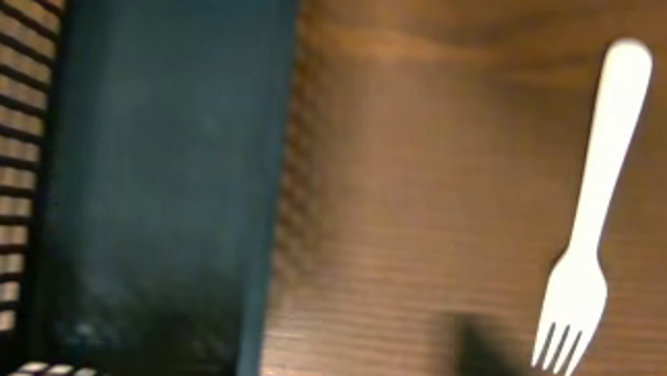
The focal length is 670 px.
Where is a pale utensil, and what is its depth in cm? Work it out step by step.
Location: (577, 284)
Edges: (556, 372), (639, 41)
Size in pixels = √((639 − 556)² + (372 − 41)²) = 341 px
Actual size ≈ 16.0 cm
Depth = focal length × actual size ÷ size in pixels = 670 × 16.0 ÷ 341 = 31.4 cm
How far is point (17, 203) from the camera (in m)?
0.30
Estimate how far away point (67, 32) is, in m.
0.33
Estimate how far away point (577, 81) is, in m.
0.32
